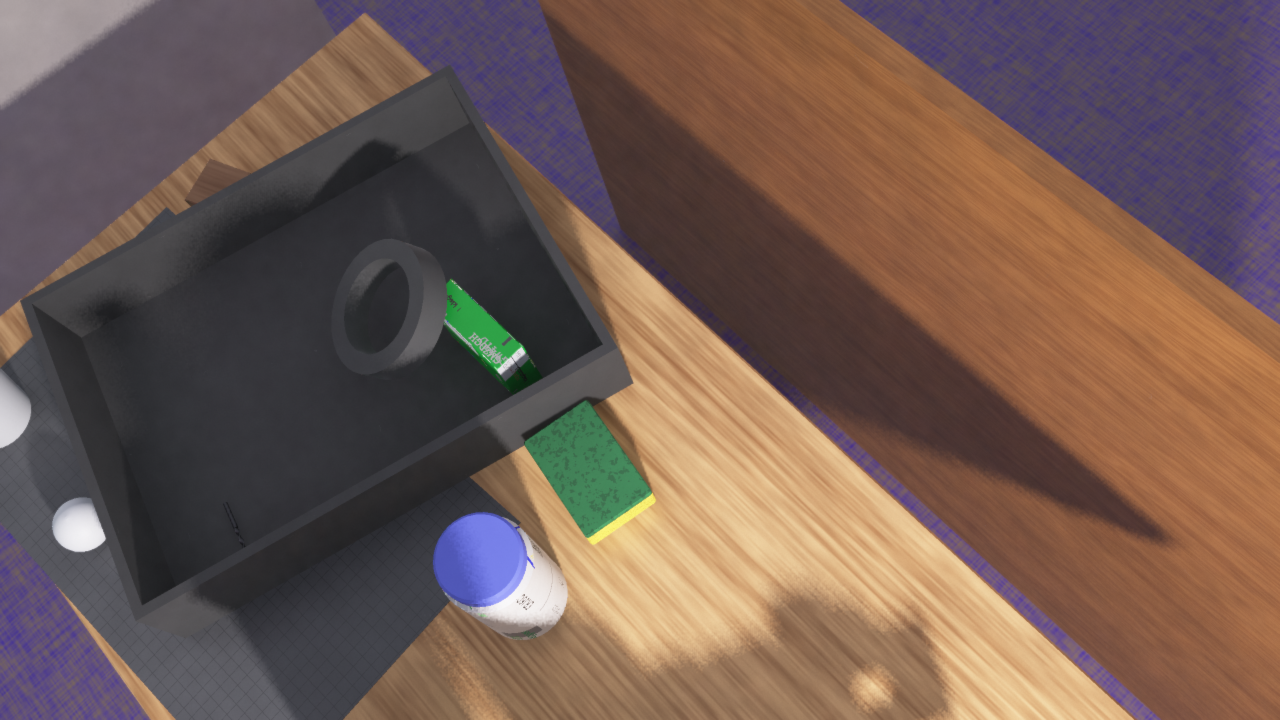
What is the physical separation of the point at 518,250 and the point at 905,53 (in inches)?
14.25

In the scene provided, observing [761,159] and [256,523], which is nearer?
[256,523]

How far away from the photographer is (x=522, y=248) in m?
1.054

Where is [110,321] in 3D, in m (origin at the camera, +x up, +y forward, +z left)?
(0.033, 1.090, 0.459)

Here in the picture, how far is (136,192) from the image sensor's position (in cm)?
142.9

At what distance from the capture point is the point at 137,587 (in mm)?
920

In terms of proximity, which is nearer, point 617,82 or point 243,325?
point 243,325

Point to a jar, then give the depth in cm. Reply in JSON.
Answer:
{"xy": [500, 576], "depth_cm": 81.6}

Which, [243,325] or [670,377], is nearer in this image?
[670,377]

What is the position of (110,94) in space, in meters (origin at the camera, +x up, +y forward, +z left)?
(0.277, 1.313, 0.552)

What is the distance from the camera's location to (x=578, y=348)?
1.012 m

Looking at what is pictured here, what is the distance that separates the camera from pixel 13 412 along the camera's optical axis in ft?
3.423

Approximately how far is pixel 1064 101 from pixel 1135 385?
3.348ft

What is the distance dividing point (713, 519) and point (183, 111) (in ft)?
2.695

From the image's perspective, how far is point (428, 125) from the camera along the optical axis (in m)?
1.084

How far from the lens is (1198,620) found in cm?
116.0

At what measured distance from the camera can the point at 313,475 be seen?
100.7 centimetres

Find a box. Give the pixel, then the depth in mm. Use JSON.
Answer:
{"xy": [488, 341], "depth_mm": 948}

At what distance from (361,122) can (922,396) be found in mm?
639
